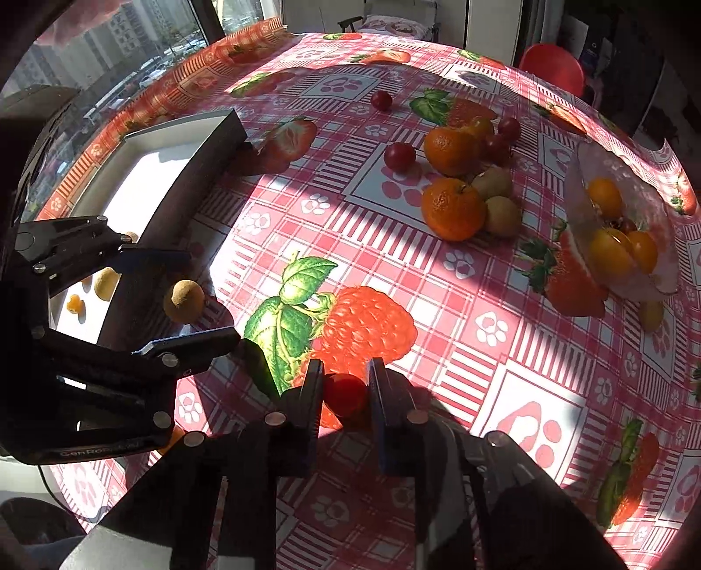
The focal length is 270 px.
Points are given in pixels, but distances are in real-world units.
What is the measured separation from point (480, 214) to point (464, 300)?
1.89 inches

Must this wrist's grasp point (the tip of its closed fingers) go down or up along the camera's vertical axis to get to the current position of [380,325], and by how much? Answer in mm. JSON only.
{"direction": "up", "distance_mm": 23}

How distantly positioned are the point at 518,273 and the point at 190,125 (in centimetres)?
31.1

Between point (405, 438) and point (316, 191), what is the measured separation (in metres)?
0.156

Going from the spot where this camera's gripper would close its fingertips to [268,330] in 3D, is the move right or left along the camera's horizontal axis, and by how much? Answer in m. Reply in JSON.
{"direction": "left", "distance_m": 0.042}

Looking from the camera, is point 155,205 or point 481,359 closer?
point 481,359

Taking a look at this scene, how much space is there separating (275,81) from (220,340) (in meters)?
0.336

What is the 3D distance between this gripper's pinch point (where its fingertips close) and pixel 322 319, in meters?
0.031

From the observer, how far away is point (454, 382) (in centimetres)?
12.0

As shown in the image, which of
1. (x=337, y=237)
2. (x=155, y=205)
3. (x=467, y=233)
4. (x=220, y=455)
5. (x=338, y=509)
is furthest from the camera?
(x=155, y=205)

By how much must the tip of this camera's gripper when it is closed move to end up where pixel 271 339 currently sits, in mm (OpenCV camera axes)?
(-40, -15, 10)

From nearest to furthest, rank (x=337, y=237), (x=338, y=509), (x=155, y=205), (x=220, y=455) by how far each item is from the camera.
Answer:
(x=220, y=455) → (x=338, y=509) → (x=337, y=237) → (x=155, y=205)

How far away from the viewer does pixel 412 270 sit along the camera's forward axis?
145mm

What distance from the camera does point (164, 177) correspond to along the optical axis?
204mm

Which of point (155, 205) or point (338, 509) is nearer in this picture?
point (338, 509)

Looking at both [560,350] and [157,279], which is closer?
[560,350]

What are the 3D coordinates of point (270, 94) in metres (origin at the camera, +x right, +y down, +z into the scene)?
(-0.087, -0.245, 0.245)

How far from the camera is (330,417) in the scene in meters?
0.122

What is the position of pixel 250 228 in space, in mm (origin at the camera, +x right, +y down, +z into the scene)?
(-62, -47, 169)

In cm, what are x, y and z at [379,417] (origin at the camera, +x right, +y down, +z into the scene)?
(1.2, 4.0, 8.5)

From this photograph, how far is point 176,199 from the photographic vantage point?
15.7 centimetres

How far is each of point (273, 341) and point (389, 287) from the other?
2.69 inches

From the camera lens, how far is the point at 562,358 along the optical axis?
114 millimetres

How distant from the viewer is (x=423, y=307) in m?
0.136

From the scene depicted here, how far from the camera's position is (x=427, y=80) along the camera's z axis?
0.225 metres

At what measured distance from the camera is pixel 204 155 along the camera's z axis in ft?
0.548

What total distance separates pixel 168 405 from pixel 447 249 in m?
0.158
